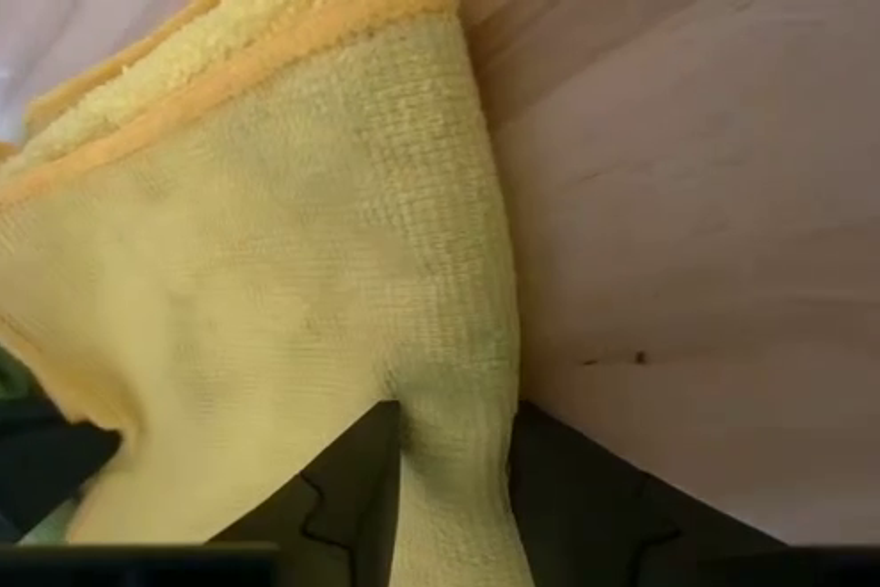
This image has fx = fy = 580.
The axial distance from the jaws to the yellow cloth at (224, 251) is 0.03 meters.
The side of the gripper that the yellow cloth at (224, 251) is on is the left.
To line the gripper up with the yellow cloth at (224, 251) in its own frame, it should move 0.05 meters to the left and 0.03 meters up.
